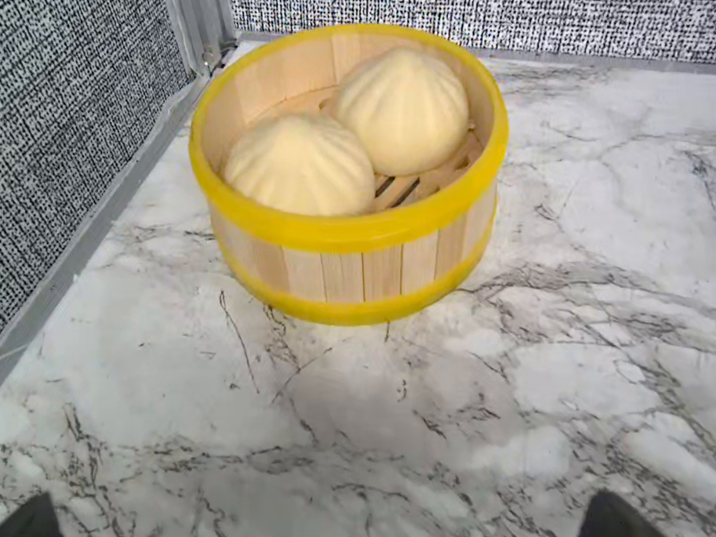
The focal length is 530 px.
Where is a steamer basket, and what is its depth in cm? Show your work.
Position in the image: (336, 269)
Edges: (211, 218), (507, 125)
Size in the image = sqrt((507 - 211)^2 + (218 - 125)^2) = 310 px
Real size: about 14.2 cm
Depth = focal length * real size / size in the image = 530 * 14.2 / 310 = 24.3 cm
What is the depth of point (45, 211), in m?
0.360
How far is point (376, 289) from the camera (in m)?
0.240
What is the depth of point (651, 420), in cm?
21.4
